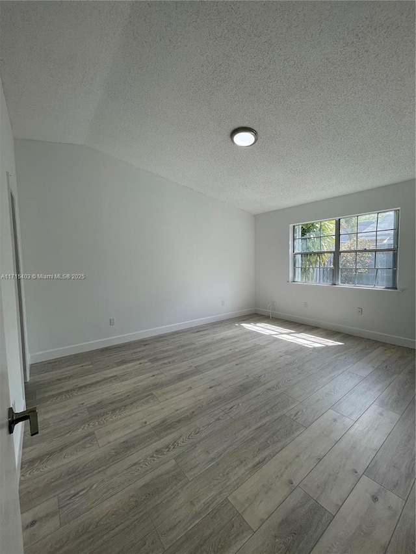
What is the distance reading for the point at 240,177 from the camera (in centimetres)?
359

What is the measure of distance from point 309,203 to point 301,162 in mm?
1421

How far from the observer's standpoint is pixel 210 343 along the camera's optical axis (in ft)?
11.4

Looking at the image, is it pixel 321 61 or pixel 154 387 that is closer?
pixel 321 61

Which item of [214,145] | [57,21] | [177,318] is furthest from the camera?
[177,318]

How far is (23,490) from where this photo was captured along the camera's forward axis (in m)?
1.31

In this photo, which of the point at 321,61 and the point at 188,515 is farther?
the point at 321,61

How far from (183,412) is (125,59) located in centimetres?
299

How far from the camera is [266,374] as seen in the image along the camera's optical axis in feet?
8.31

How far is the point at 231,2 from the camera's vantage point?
1.46 meters

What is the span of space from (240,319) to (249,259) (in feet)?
4.57

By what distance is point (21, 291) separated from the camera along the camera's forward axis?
8.72 feet

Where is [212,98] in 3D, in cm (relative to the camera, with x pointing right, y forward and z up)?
(4, 217, 171)

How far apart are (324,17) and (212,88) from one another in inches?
36.7

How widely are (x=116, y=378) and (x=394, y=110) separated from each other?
381cm

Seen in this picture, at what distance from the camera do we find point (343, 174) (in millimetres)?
3145

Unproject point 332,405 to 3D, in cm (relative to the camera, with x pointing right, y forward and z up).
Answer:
(109, 199, -113)

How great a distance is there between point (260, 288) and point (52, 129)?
14.8 feet

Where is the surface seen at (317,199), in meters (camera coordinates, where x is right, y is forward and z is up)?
(1.95, 4.04, 1.39)

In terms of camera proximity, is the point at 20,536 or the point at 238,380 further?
the point at 238,380

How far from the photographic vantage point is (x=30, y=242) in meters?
2.85

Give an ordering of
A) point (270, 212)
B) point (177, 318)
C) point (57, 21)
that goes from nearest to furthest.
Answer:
1. point (57, 21)
2. point (177, 318)
3. point (270, 212)

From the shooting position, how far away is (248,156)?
3.01 metres
